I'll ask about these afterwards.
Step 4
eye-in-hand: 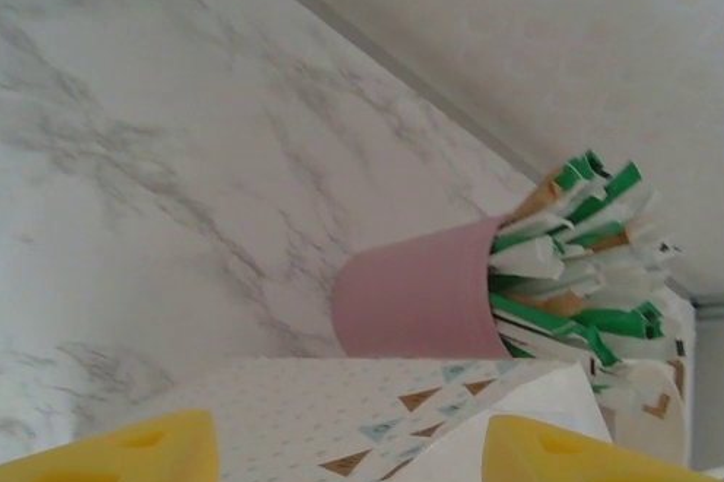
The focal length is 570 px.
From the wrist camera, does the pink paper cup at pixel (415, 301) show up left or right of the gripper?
right
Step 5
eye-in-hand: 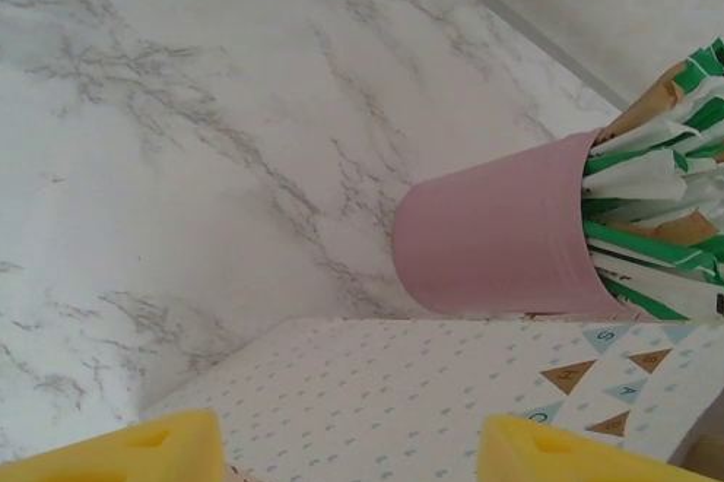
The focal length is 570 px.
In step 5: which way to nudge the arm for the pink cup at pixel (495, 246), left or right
right
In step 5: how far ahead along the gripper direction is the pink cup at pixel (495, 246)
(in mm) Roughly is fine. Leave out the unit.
238
